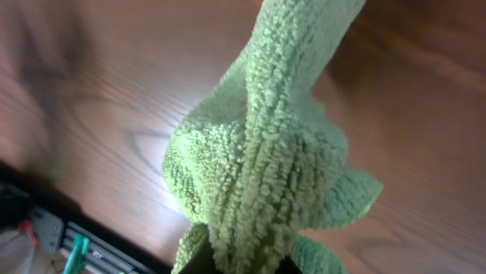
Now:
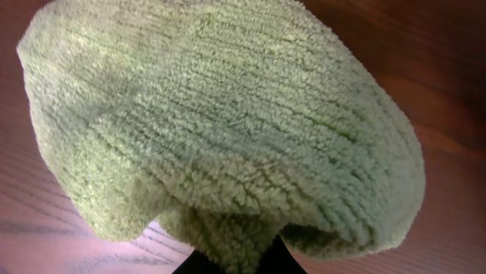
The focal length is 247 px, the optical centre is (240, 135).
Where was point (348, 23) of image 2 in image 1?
out of view
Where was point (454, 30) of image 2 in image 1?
out of view
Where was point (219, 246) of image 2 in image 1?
on the gripper
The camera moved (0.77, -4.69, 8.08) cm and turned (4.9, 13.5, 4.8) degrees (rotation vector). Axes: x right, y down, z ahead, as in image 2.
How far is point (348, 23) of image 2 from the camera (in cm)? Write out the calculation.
Match in image 1: out of view, so can't triangulate
Estimated depth ≈ 19.9 cm
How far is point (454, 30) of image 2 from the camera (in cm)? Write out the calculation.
Match in image 1: out of view, so can't triangulate
Estimated depth ≈ 20.0 cm
